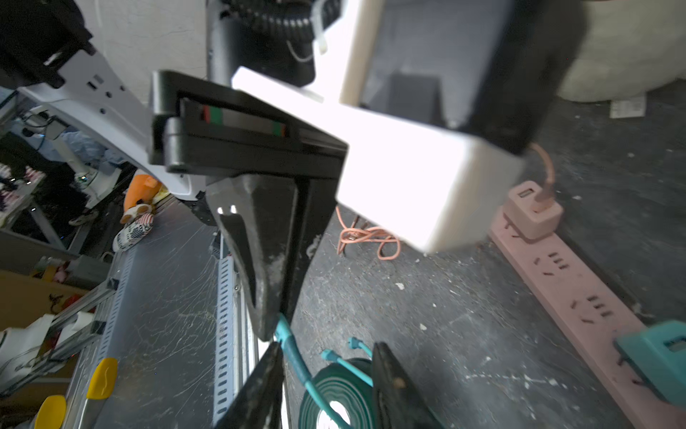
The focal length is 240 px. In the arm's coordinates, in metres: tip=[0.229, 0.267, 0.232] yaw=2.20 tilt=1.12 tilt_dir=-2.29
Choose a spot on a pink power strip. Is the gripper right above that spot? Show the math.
Pink power strip: pixel (579, 293)
Going straight down, the gripper lands at: (418, 378)
Error right in the picture ≈ 0.156 m
Error up in the picture ≈ 0.056 m
Picture right, in the arm's axes = (cos(yaw), sin(yaw)) = (cos(2.20), sin(2.20)) = (-0.589, 0.808)
Picture up, in the arm's axes = (-sin(yaw), cos(yaw)) = (-0.808, -0.589)
Move = error right × picture right + error up × picture up = 0.156 × (-0.589, 0.808) + 0.056 × (-0.808, -0.589) = (-0.137, 0.093) m
Goal = tip + move = (0.229, 0.267) + (-0.137, 0.093) = (0.092, 0.360) m
Distance to move = √((-0.137)² + 0.093²) = 0.166 m
Lined up (within 0.02 m)? 0.166 ≥ 0.02, so no
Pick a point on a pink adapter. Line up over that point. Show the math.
Pink adapter: pixel (532, 215)
Going straight down, the gripper lands at: (418, 378)
Error right in the picture ≈ 0.136 m
Error up in the picture ≈ 0.112 m
Picture right, in the arm's axes = (cos(yaw), sin(yaw)) = (cos(2.20), sin(2.20)) = (-0.589, 0.808)
Picture up, in the arm's axes = (-sin(yaw), cos(yaw)) = (-0.808, -0.589)
Move = error right × picture right + error up × picture up = 0.136 × (-0.589, 0.808) + 0.112 × (-0.808, -0.589) = (-0.171, 0.044) m
Goal = tip + move = (0.229, 0.267) + (-0.171, 0.044) = (0.058, 0.311) m
Distance to move = √((-0.171)² + 0.044²) = 0.177 m
Lined up to begin with (within 0.02 m)? 0.177 ≥ 0.02, so no
